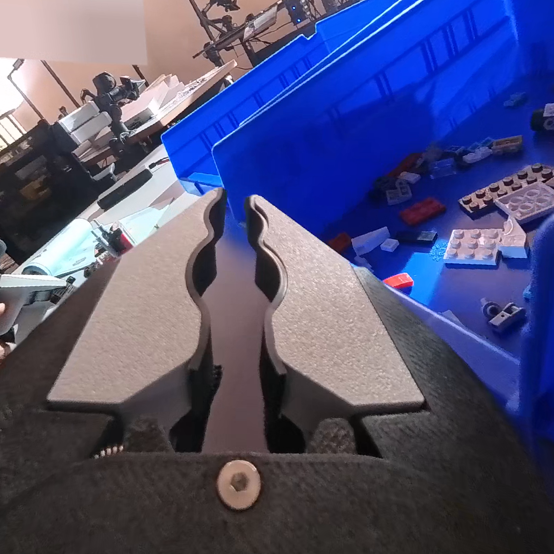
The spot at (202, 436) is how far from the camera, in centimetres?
The spot at (202, 436) sits about 21.1 centimetres away.
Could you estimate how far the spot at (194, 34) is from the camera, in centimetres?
The depth is 393.4 centimetres.
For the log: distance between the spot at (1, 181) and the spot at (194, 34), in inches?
Looks like 138.0 inches.
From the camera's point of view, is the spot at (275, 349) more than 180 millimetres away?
no
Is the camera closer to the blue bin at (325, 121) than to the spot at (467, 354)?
no
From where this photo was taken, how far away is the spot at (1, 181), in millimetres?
About 1422 millimetres from the camera.
